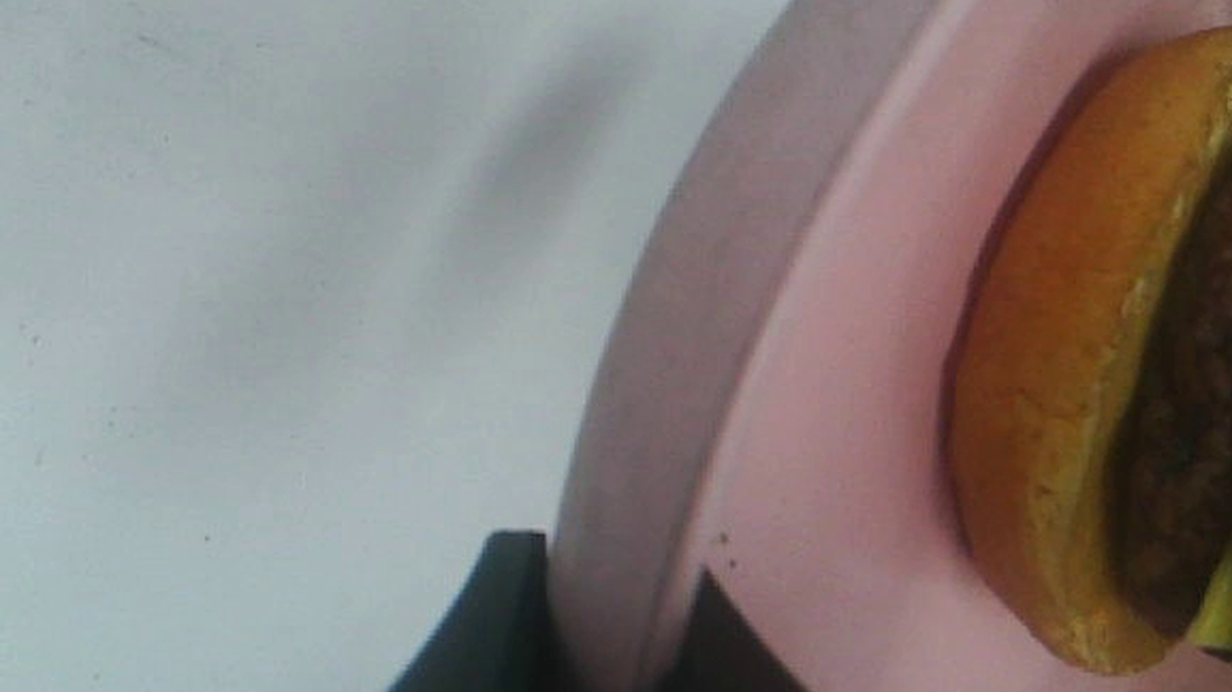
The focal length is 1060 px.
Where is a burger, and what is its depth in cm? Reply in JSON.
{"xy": [1115, 359], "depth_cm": 13.0}
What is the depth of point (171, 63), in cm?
21.7
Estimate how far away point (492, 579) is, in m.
0.101
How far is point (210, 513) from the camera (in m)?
0.234
